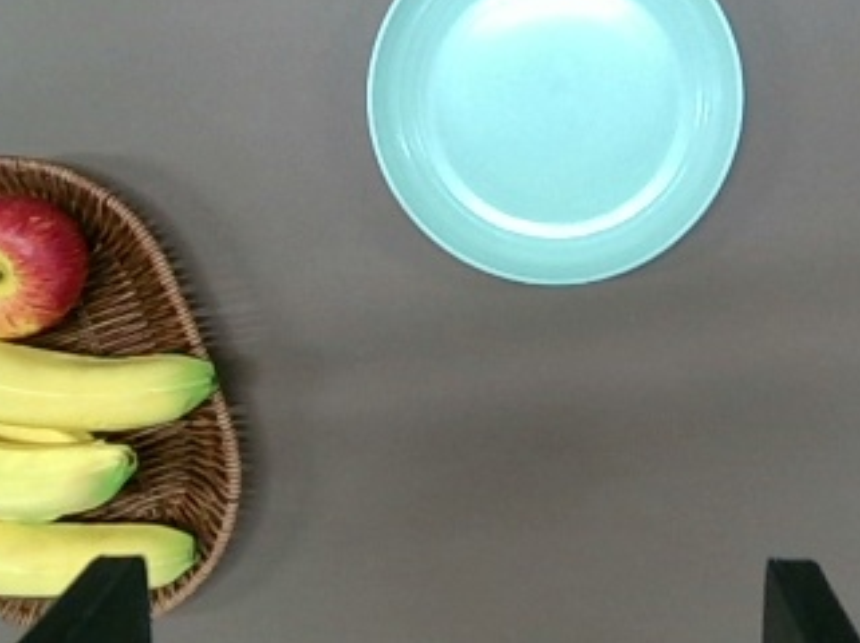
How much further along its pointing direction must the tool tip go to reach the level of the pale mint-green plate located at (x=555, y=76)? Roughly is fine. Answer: 41 centimeters
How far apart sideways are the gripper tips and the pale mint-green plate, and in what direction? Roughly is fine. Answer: right 3 centimeters
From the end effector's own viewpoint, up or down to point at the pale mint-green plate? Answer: up
